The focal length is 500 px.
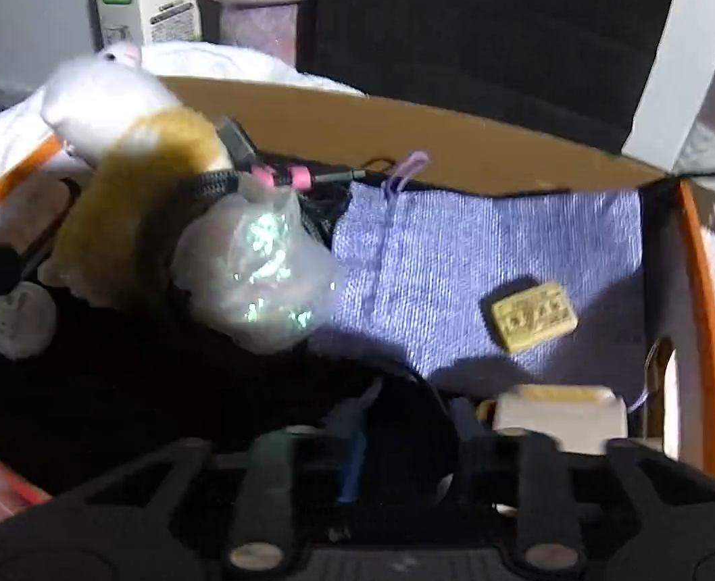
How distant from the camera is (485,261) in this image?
0.706 feet

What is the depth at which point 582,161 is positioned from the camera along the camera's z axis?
0.705 feet

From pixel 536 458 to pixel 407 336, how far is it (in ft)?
0.39

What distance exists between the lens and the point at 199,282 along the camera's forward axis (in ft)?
0.56

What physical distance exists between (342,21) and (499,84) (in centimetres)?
12.9

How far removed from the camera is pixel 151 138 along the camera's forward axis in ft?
0.66

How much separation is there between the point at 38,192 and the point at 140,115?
79 millimetres

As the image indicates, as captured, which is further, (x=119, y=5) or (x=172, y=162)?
(x=119, y=5)

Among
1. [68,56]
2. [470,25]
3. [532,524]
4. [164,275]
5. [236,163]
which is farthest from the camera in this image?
[68,56]

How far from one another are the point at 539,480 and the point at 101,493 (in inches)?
2.86

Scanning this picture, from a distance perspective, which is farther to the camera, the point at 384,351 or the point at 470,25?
the point at 470,25

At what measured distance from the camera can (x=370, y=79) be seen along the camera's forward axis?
0.36 m

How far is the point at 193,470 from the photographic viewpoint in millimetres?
78

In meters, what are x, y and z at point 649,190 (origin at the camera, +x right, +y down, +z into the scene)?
(0.136, -0.047, 0.204)

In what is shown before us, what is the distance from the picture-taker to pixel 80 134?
0.667ft

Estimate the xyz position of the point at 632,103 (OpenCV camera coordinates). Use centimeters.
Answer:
(17.9, -12.5, 28.0)

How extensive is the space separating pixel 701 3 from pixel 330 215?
357 mm

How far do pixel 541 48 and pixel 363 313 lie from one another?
227 mm

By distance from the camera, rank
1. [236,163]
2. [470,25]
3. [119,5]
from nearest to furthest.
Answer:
[236,163] → [470,25] → [119,5]

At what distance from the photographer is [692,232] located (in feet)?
0.57

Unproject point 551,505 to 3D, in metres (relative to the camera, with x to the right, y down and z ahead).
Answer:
(0.027, 0.031, 0.063)

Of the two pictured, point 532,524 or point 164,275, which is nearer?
point 532,524

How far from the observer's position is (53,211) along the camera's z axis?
24.0 centimetres
